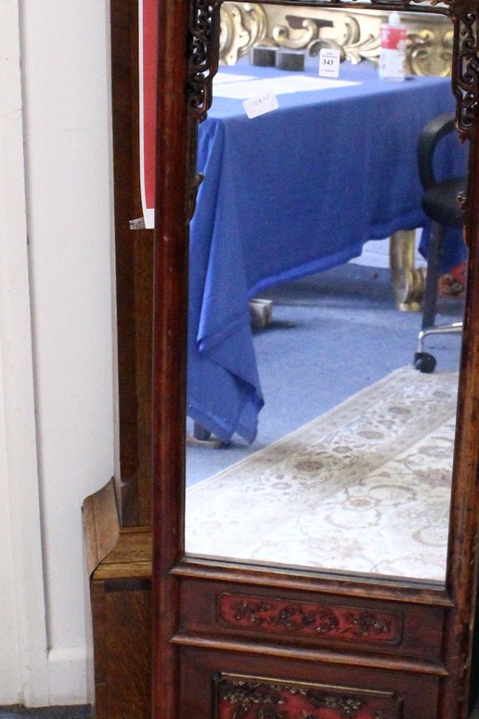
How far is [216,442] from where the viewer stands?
6.28 feet

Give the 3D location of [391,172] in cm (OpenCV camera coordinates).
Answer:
(18, -22, 177)

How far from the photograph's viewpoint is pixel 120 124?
6.48 feet

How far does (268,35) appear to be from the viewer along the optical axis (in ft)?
5.63

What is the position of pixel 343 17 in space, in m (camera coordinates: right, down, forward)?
(0.12, -0.39, 1.67)

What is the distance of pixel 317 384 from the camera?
187 centimetres

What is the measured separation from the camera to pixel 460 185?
5.63ft

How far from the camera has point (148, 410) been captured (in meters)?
2.10

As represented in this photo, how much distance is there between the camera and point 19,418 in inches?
89.3

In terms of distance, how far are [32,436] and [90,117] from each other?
50 centimetres

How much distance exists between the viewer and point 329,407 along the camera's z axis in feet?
6.15

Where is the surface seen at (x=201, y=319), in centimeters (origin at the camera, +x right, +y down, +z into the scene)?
(-5, -5, 185)

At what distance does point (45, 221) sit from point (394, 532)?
0.69 metres

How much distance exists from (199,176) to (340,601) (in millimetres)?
571

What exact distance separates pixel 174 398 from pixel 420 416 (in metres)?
0.31

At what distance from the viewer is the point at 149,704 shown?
2.16 meters

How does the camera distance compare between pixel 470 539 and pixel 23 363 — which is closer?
pixel 470 539

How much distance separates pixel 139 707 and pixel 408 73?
100 cm

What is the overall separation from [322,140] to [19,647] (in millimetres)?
1049
